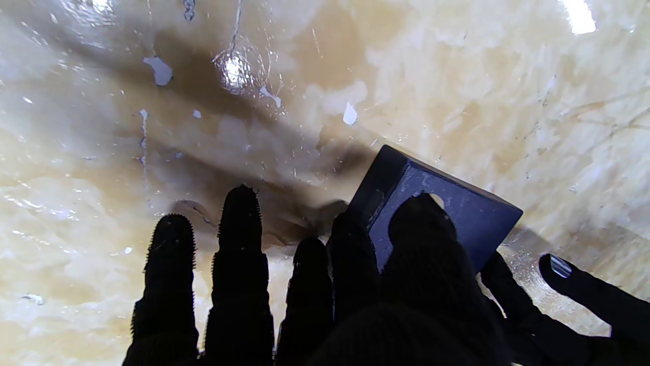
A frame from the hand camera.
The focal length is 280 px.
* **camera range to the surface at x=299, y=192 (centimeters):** 16.3
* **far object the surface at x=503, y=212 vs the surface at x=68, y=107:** surface at x=503, y=212
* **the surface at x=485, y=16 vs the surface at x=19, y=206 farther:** surface at x=485, y=16
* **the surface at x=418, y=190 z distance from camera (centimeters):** 14.3
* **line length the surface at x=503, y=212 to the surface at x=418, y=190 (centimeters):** 10.9
